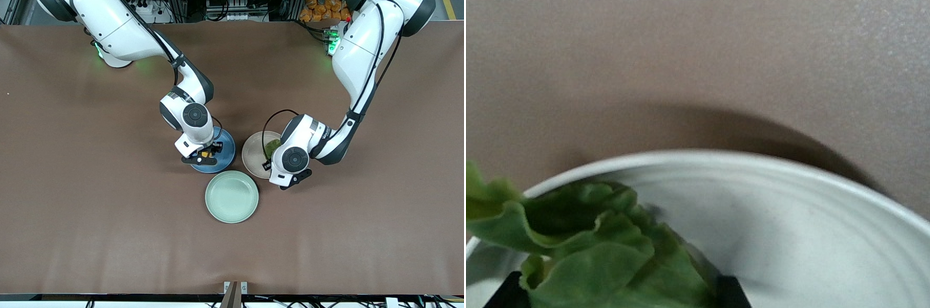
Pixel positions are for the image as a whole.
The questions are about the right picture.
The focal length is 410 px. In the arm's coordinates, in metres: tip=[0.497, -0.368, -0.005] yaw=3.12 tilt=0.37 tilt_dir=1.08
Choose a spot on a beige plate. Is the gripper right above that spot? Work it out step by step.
Beige plate: at (833, 238)
Where the gripper would land: (623, 301)
Error right in the image ~ 0.073 m
Error up in the image ~ 0.043 m
Image right, in the arm's axes = (cos(yaw), sin(yaw)) = (cos(3.12), sin(3.12)) = (-1.000, 0.022)
Image up, in the arm's axes = (-sin(yaw), cos(yaw)) = (-0.022, -1.000)
Move = error right * image right + error up * image up = 0.073 * (-1.000, 0.022) + 0.043 * (-0.022, -1.000) = (-0.074, -0.041) m
New position = tip + move = (0.497, -0.368) + (-0.074, -0.041) = (0.423, -0.409) m
Length of the move = sqrt((-0.074)**2 + (-0.041)**2) = 0.085 m
Lined up (within 0.02 m)? 0.085 >= 0.02, so no
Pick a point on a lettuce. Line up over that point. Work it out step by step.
Lettuce: at (605, 300)
Where the gripper would land: (623, 301)
Error right in the image ~ 0.002 m
Error up in the image ~ 0.028 m
Image right, in the arm's axes = (cos(yaw), sin(yaw)) = (cos(3.12), sin(3.12)) = (-1.000, 0.022)
Image up, in the arm's axes = (-sin(yaw), cos(yaw)) = (-0.022, -1.000)
Move = error right * image right + error up * image up = 0.002 * (-1.000, 0.022) + 0.028 * (-0.022, -1.000) = (-0.003, -0.028) m
New position = tip + move = (0.497, -0.368) + (-0.003, -0.028) = (0.494, -0.396) m
Length of the move = sqrt((-0.003)**2 + (-0.028)**2) = 0.028 m
Lined up before the move (within 0.02 m)? 0.028 >= 0.02, so no
